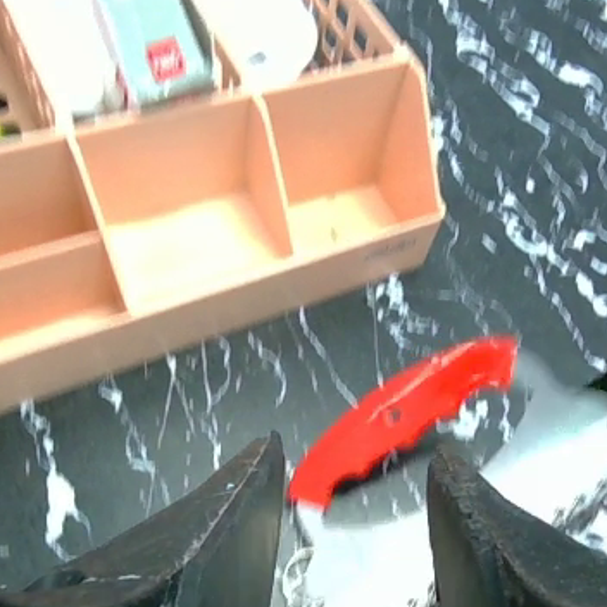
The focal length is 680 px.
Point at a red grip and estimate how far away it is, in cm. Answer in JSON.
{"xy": [428, 392], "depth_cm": 28.7}
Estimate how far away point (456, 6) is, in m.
0.494
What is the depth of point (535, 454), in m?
0.285
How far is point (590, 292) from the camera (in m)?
0.392
